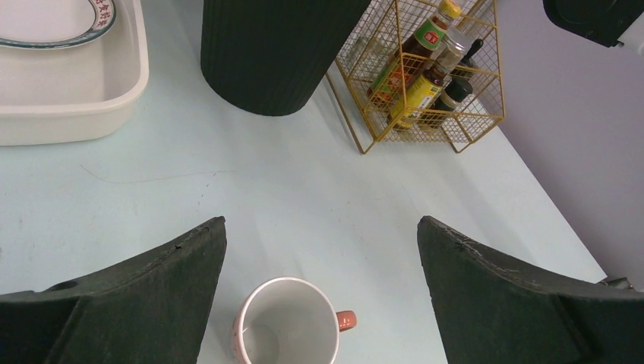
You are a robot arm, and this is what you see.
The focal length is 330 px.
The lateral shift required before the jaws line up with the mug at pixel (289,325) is 1.2 inches to the left.
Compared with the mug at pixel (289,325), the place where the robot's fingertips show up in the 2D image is higher.
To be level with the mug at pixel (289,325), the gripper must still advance 0.5 inches.
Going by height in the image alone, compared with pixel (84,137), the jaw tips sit lower.
